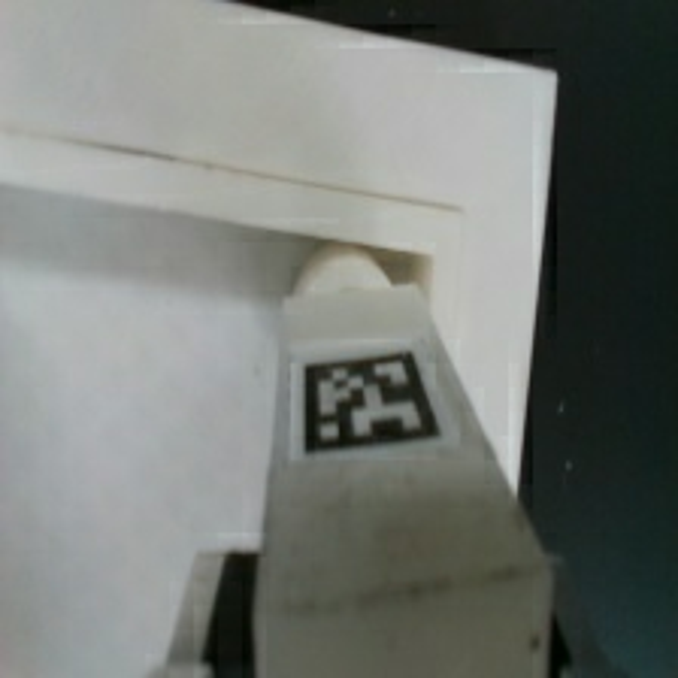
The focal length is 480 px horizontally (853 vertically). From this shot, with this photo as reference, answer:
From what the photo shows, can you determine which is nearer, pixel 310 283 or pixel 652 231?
pixel 310 283

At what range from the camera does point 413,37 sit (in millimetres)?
140

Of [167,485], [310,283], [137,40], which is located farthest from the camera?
[167,485]

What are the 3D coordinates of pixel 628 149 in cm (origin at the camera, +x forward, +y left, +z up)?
(14.9, -8.8, 3.2)

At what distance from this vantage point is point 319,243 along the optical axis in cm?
14.1

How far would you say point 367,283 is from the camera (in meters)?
0.124

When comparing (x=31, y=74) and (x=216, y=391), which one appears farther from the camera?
(x=216, y=391)

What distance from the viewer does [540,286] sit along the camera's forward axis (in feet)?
0.498

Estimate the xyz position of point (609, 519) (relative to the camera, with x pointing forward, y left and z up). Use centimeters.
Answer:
(16.4, -9.1, -3.6)

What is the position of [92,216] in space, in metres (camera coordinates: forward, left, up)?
(0.138, 0.072, 0.019)

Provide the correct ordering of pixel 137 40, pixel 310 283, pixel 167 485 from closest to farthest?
pixel 137 40
pixel 310 283
pixel 167 485

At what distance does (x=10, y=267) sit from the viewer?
0.138 m

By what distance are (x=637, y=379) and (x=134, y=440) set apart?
0.530ft

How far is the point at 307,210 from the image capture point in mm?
115

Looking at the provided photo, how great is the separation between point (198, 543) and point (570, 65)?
0.464 ft

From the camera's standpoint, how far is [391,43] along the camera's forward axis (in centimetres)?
11.2

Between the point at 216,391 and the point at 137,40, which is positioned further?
the point at 216,391

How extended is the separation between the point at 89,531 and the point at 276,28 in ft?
0.346

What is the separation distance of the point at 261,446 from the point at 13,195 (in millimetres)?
81

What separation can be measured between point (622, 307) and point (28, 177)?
0.169 metres

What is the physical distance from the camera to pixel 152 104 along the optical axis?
0.359ft

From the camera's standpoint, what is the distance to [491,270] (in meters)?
0.120

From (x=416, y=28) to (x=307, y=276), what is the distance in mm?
52
